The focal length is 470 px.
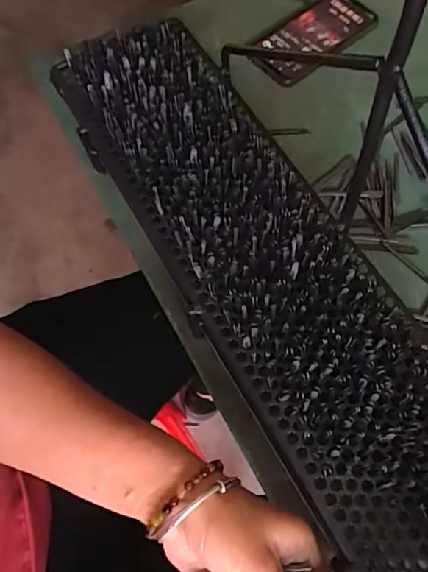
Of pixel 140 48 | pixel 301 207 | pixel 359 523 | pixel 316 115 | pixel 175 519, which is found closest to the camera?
pixel 175 519

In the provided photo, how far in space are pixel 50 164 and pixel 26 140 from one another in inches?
5.30

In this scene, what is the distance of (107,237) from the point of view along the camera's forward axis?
123.7cm

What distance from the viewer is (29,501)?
14.34 inches

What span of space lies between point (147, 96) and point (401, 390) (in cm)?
33.8

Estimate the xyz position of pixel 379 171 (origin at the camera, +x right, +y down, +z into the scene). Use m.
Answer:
(0.177, -0.119, 0.490)

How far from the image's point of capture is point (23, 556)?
34.1 cm

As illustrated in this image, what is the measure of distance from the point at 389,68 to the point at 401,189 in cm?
25.1

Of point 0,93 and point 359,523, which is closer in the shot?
point 359,523

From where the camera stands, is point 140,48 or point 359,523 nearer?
point 359,523

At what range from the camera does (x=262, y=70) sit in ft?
1.86

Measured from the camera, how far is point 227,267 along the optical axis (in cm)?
36.5

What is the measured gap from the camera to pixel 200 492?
0.27m

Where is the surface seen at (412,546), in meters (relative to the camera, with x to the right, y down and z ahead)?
(0.130, 0.170, 0.283)

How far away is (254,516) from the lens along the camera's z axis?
26.7 centimetres

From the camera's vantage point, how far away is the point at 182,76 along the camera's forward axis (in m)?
0.46

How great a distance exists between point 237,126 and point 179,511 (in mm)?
317

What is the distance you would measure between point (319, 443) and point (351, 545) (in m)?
0.07

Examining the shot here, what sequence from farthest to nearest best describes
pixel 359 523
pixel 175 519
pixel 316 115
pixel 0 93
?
pixel 0 93
pixel 316 115
pixel 359 523
pixel 175 519

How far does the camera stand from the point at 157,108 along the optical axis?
445 millimetres

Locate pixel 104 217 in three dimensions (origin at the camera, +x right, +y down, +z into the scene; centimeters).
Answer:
(-26.4, -16.6, 123.7)

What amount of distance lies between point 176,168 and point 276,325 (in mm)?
160
